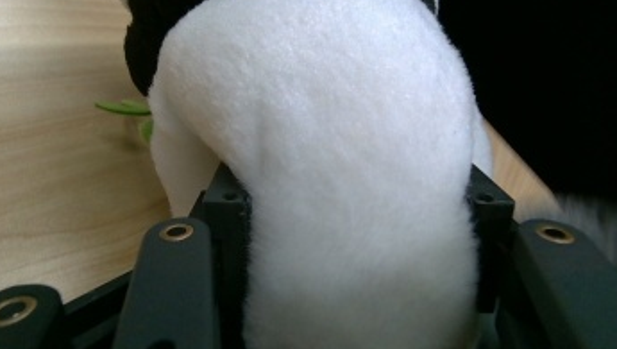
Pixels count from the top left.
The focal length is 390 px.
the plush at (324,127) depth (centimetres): 7.7
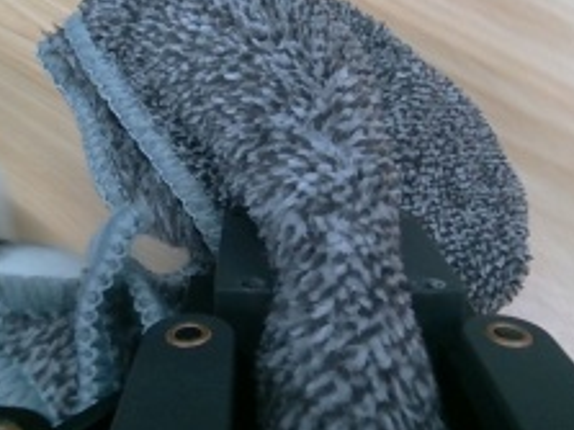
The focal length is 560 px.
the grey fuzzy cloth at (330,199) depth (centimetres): 8.2
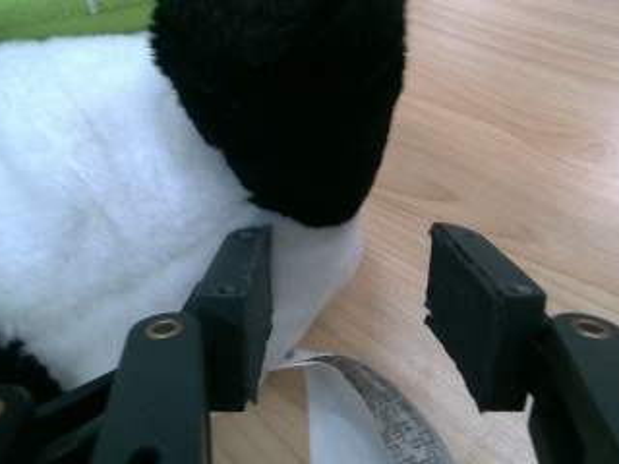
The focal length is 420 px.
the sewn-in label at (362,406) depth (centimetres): 14.1
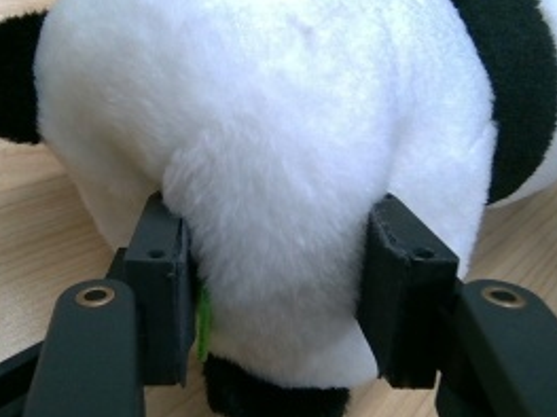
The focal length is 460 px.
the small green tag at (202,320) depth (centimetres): 9.3
